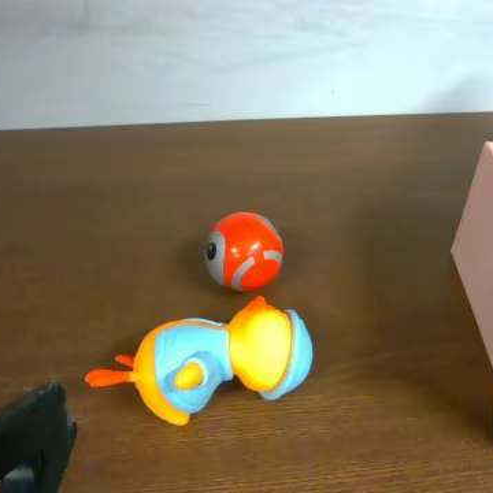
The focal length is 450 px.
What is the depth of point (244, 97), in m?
0.587
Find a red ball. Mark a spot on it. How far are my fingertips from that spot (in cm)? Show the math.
Where the fingertips would meet: pixel (283, 404), depth ≈ 9.5 cm
Red ball: pixel (245, 244), depth ≈ 31.1 cm
Ahead = object depth − fingertip depth = 31.1 − 9.5 = 21.6 cm
Right of the fingertips ≈ -2.8 cm
Down from the fingertips ≈ -3.6 cm
Straight-line distance = √(ahead² + right² + down²) = √(21.6² + (-2.8)² + (-3.6)²) = 22.1 cm
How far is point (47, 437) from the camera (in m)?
0.086
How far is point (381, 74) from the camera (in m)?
0.590
